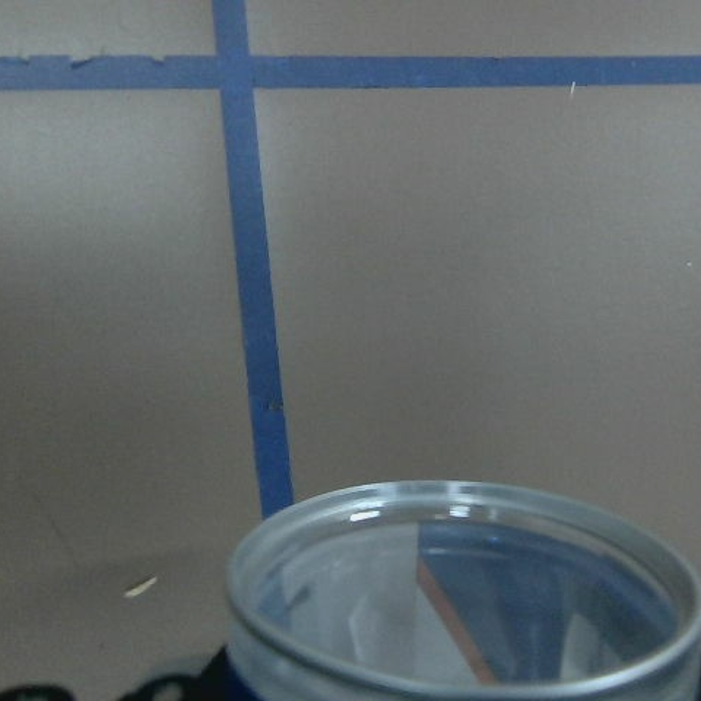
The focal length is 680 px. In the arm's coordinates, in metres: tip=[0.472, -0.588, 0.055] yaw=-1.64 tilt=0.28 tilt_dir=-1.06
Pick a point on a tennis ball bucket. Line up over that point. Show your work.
Tennis ball bucket: pixel (393, 590)
Where the gripper would land: (393, 546)
Gap right in the image ≈ -0.001 m
Gap up in the image ≈ -0.014 m
Image right, in the arm's axes = (cos(yaw), sin(yaw)) = (cos(-1.64), sin(-1.64)) = (-0.069, -0.998)
Image up, in the arm's axes = (-sin(yaw), cos(yaw)) = (0.998, -0.069)
Move = gap right × image right + gap up × image up = -0.001 × (-0.069, -0.998) + (-0.014) × (0.998, -0.069) = (-0.014, 0.002) m
New position = tip + move = (0.472, -0.588) + (-0.014, 0.002) = (0.458, -0.586) m
Length of the move = √((-0.014)² + 0.002²) = 0.014 m
Lined up before the move (within 0.02 m)? 0.014 < 0.02, so yes
